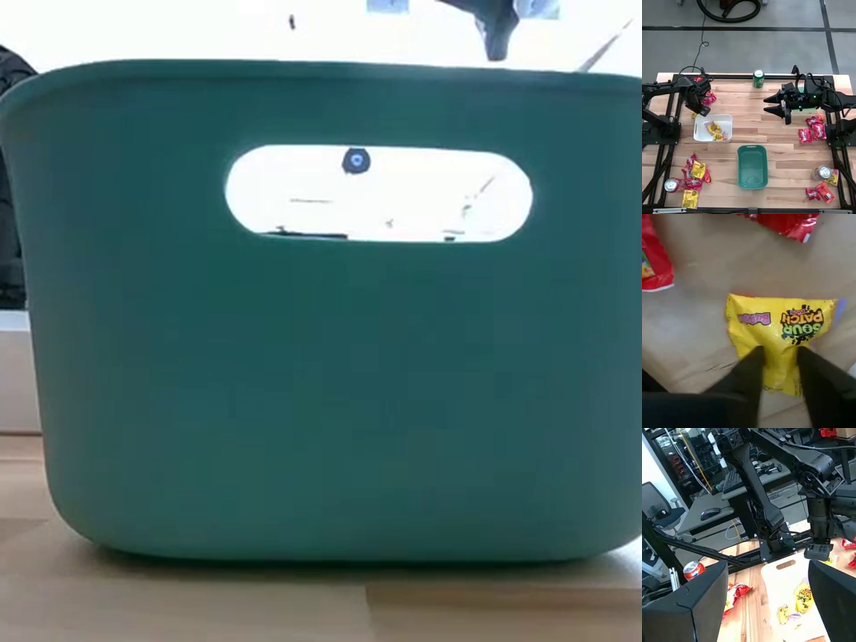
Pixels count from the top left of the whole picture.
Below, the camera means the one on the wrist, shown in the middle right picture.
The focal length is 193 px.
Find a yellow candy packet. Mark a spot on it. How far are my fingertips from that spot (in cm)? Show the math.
Where the fingertips would meet: at (782, 356), depth ≈ 11.0 cm
Yellow candy packet: at (781, 335), depth ≈ 10.1 cm
Ahead = object depth - fingertip depth = 10.1 - 11.0 = -0.9 cm
Right of the fingertips ≈ -0.2 cm
Down from the fingertips ≈ -1.2 cm
Straight-line distance = √(ahead² + right² + down²) = √((-0.9)² + (-0.2)² + (-1.2)²) = 1.5 cm
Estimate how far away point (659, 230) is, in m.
0.10
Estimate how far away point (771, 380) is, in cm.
11.0
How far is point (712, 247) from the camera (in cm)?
10.3
